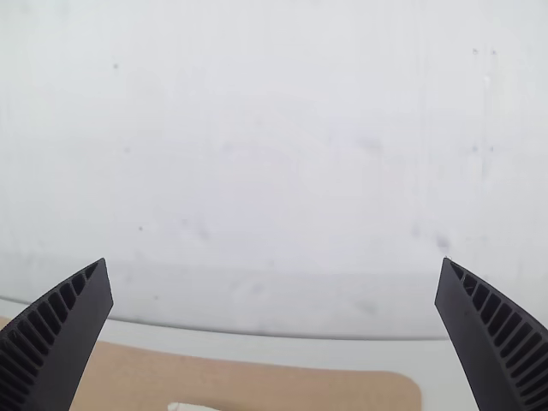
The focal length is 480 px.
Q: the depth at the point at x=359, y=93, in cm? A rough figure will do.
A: 67 centimetres
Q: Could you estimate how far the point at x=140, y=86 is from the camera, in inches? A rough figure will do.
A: 28 inches
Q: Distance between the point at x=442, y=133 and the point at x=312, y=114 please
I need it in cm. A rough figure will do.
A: 20 centimetres
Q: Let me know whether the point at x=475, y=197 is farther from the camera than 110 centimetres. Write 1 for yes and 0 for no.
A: 0
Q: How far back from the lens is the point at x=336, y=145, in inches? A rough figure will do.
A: 28 inches
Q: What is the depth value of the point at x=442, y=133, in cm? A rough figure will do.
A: 67 centimetres
